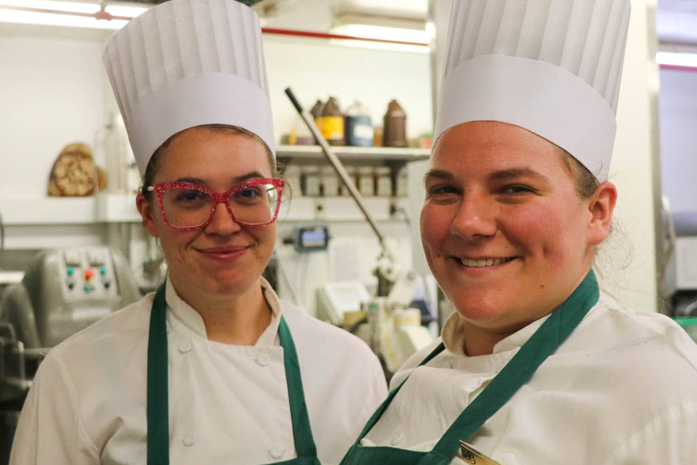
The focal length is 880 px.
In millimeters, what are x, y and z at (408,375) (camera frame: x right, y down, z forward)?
(97, 230, 1417)

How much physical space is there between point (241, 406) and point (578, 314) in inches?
26.8

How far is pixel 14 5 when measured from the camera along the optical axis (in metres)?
4.89

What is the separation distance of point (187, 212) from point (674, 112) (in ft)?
24.3

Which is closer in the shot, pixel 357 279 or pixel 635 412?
pixel 635 412

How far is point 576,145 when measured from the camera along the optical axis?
3.83 ft

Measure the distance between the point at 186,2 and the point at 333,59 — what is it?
4709 millimetres

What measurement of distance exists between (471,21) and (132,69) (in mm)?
716

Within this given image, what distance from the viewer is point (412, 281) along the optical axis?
13.3ft

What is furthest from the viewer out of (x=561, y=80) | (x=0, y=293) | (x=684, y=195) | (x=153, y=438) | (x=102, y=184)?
(x=684, y=195)

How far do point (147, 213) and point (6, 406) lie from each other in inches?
129

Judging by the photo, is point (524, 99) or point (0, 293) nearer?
point (524, 99)

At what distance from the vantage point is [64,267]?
4.61 metres

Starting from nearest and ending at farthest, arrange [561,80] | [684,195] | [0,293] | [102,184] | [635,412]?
[635,412]
[561,80]
[0,293]
[102,184]
[684,195]

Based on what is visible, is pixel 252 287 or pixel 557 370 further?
pixel 252 287

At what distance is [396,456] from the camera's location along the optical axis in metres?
1.23

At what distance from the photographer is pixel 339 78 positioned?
6.34 metres

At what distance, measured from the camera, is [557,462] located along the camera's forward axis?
105 cm

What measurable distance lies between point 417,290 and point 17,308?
2.71 m

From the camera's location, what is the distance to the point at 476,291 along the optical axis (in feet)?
3.77

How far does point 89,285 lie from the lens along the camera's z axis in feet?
15.2

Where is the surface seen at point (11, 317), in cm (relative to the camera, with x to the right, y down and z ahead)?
(-176, 45, 460)

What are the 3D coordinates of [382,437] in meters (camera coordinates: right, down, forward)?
(0.05, 0.31, 1.34)
